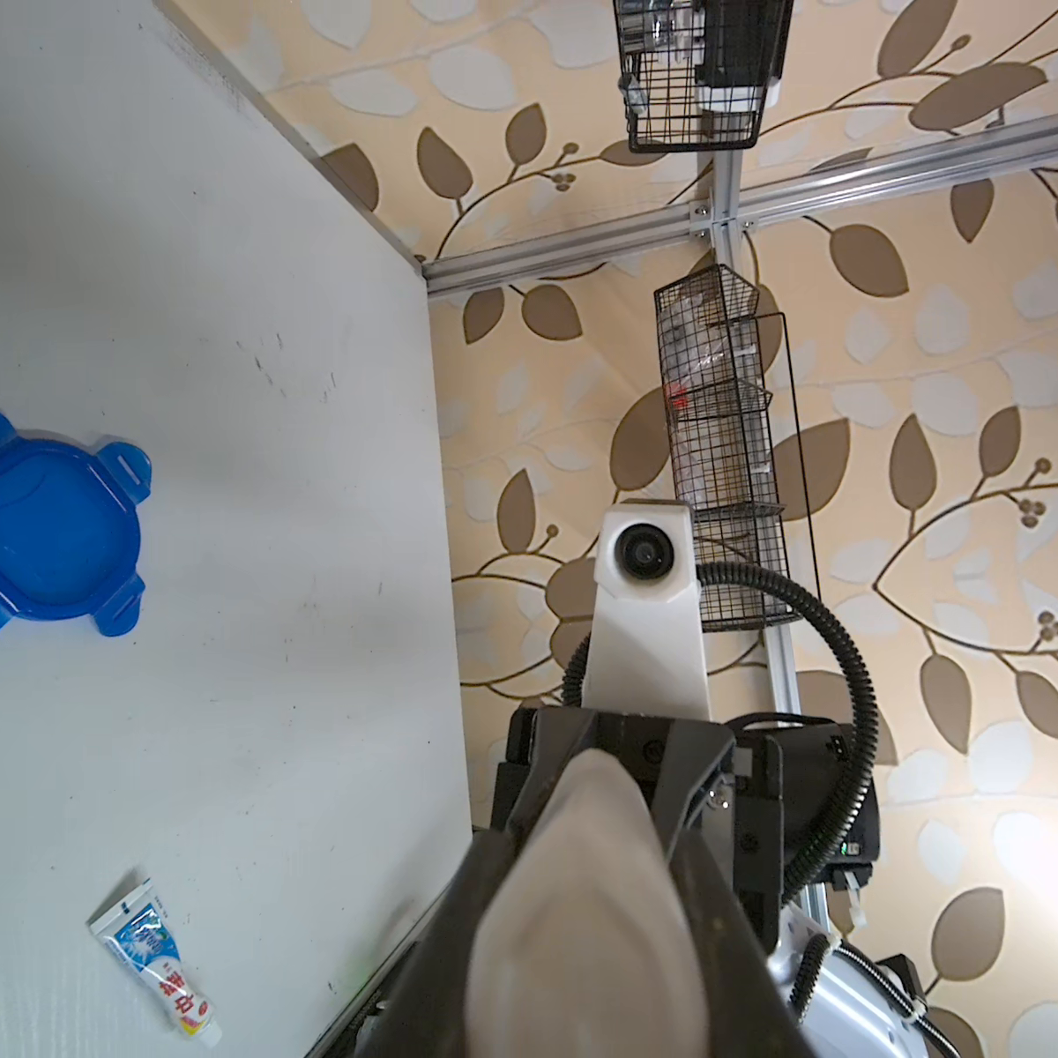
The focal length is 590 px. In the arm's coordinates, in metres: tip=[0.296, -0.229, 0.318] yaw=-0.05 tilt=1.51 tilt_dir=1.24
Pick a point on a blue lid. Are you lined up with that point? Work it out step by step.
Blue lid: at (30, 521)
Where the gripper would land if lowered straight down: left of the picture
Error right in the picture ≈ 0.028 m
Error up in the picture ≈ 0.176 m
Picture right, in the arm's axes = (cos(yaw), sin(yaw)) = (cos(-0.05), sin(-0.05)) = (0.999, -0.050)
Picture up, in the arm's axes = (-sin(yaw), cos(yaw)) = (0.050, 0.999)
Move = error right × picture right + error up × picture up = 0.028 × (0.999, -0.050) + 0.176 × (0.050, 0.999) = (0.037, 0.174) m
Goal = tip + move = (0.296, -0.229) + (0.037, 0.174) = (0.333, -0.055) m
Length of the move = √(0.037² + 0.174²) = 0.178 m
Lined up (within 0.02 m)? 0.178 ≥ 0.02, so no
